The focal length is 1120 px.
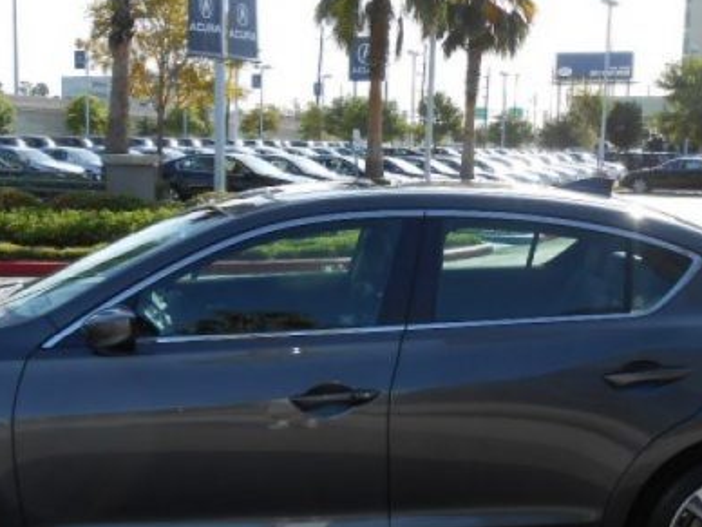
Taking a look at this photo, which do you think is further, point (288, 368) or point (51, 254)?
point (51, 254)

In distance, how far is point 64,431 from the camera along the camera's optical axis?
3.78 m

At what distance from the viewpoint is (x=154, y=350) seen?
3866 millimetres

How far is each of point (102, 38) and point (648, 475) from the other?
38612 mm

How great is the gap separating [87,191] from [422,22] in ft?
51.6

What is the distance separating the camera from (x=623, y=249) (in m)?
4.18

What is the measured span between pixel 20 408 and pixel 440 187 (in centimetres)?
178

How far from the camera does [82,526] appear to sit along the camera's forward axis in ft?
12.6

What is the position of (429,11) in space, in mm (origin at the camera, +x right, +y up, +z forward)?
(2286, 7351, 33676)

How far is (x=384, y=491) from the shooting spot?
152 inches

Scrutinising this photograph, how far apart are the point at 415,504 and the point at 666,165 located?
44994 millimetres

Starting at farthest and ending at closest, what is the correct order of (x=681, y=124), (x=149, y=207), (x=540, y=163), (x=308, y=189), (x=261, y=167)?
(x=681, y=124), (x=540, y=163), (x=261, y=167), (x=149, y=207), (x=308, y=189)

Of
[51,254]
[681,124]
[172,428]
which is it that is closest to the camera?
[172,428]

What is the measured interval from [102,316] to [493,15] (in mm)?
38714

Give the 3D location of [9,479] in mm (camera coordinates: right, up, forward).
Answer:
(-1175, -741, 3786)

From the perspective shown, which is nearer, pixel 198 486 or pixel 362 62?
pixel 198 486

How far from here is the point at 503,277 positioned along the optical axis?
4.12 metres

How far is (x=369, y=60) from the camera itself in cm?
3379

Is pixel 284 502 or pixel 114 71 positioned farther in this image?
pixel 114 71

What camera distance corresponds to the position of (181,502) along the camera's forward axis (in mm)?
3825

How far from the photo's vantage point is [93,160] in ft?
113

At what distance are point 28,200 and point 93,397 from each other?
55.9 ft

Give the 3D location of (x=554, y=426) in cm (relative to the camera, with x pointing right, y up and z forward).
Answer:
(71, -57, 392)
